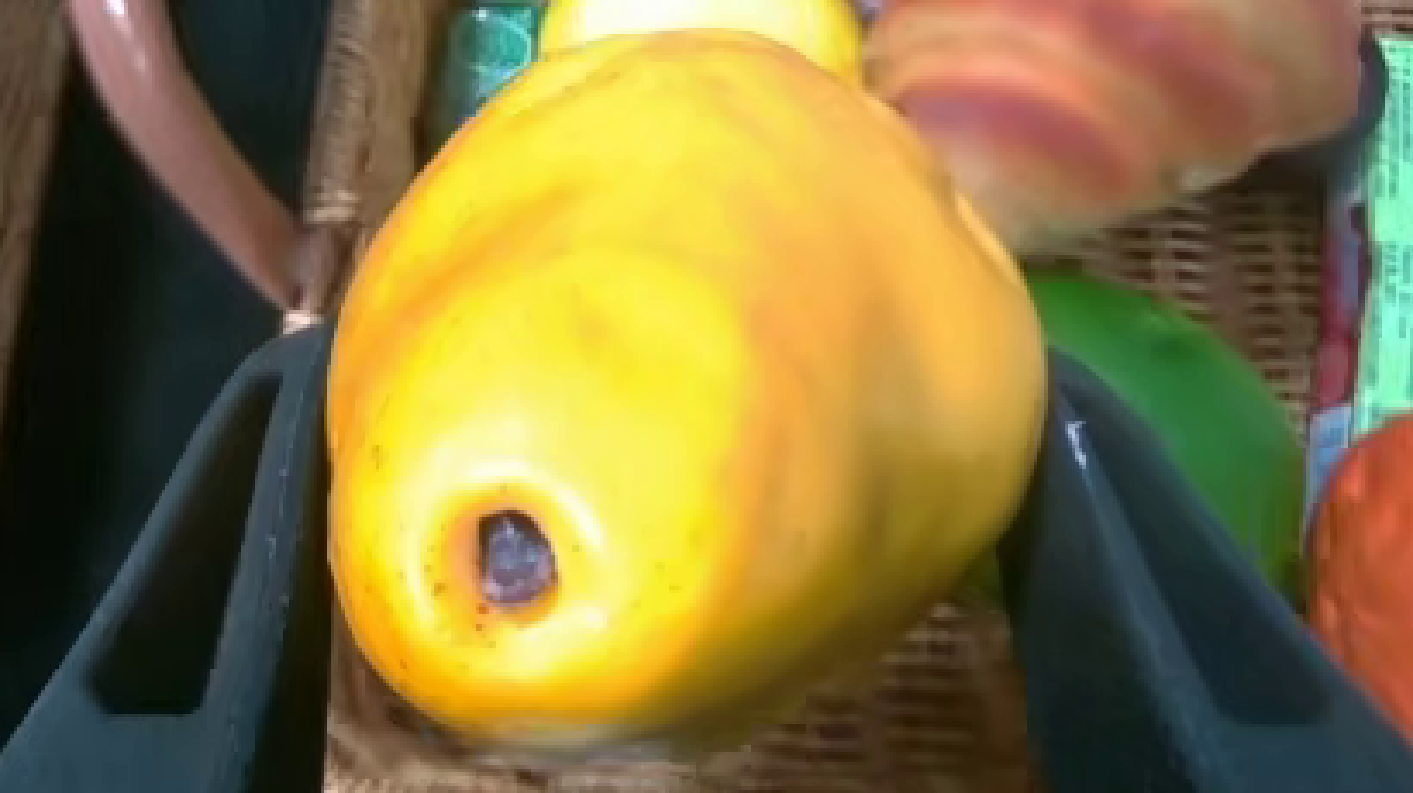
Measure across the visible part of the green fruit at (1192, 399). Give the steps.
Physical size ≈ 5.5 cm
Opposite edges: (1079, 277), (1301, 517)
Size in the image = √((1301 − 1079)² + (517 − 277)²) = 327 px
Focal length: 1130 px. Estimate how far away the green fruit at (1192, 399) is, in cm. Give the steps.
Depth = focal length × physical size ÷ size in the image = 1130 × 5.5 ÷ 327 = 19.0 cm
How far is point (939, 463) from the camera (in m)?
0.104
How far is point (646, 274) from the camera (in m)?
0.088
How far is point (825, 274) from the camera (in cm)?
9.6
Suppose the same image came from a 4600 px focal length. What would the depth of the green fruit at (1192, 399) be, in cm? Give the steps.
Depth = focal length × physical size ÷ size in the image = 4600 × 5.5 ÷ 327 = 77.4 cm
